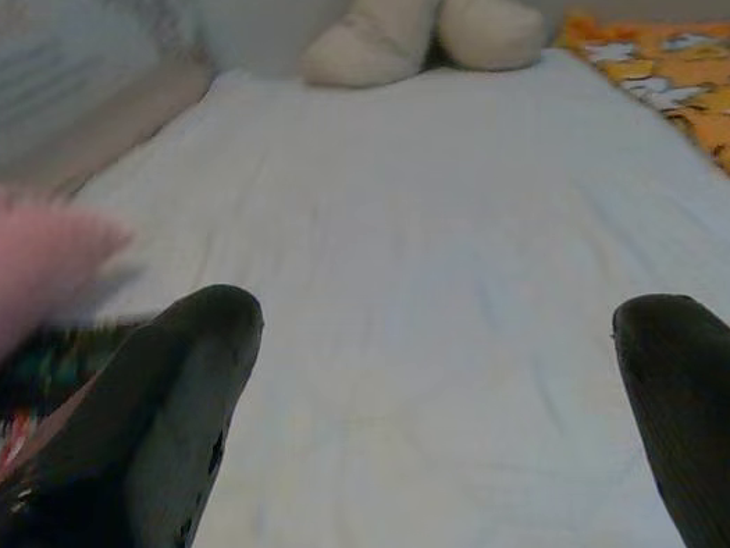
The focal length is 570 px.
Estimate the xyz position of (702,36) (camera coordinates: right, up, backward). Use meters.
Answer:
(0.657, 0.461, -1.052)

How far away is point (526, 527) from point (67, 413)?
0.275 m

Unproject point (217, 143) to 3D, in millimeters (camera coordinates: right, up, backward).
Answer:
(-233, 205, -896)

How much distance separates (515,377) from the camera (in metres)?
0.377

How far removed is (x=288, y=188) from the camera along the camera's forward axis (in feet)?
2.360

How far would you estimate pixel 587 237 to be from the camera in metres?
0.519

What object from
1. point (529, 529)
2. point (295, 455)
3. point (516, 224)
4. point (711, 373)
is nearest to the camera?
point (711, 373)

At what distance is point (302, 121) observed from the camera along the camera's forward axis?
0.934m

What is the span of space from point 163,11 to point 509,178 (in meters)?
0.897

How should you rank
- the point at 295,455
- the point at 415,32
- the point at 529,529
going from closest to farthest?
the point at 529,529 < the point at 295,455 < the point at 415,32

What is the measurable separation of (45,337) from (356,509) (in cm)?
31.0

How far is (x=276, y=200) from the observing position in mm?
694

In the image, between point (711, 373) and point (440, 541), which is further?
point (440, 541)

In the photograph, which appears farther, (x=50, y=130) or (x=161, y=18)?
(x=161, y=18)

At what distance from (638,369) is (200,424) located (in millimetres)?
70

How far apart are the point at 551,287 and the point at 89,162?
2.349 feet

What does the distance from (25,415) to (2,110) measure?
527 mm

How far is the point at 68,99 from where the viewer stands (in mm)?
870

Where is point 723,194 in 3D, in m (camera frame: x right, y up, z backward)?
(0.363, 0.081, -0.552)

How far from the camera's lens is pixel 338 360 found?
0.415 metres

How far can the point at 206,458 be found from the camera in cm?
8.2

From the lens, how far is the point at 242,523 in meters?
0.313
